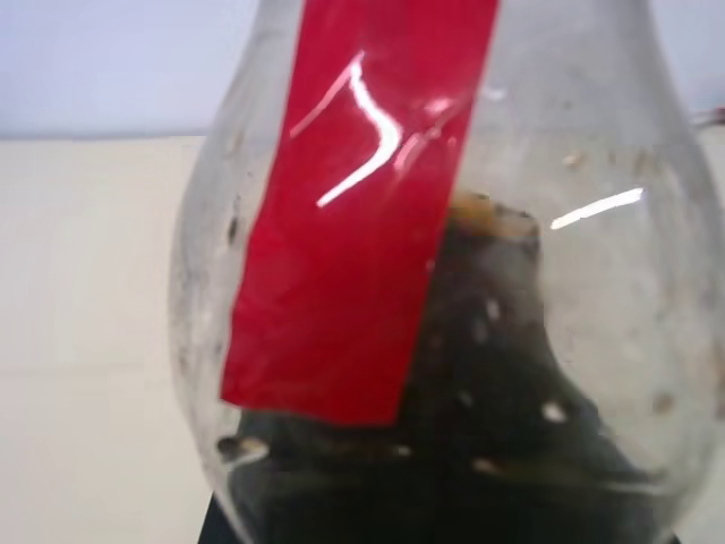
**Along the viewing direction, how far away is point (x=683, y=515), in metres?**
It's roughly 0.104 m from the lens.

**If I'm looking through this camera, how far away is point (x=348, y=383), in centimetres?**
11.2 cm, roughly.

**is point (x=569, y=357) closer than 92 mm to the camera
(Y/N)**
N

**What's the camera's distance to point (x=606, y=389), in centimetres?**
Looks like 12.4 cm.

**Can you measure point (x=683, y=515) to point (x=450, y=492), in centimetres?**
About 6.5 cm.

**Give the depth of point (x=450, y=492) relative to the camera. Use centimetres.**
It's about 8.3 cm away.

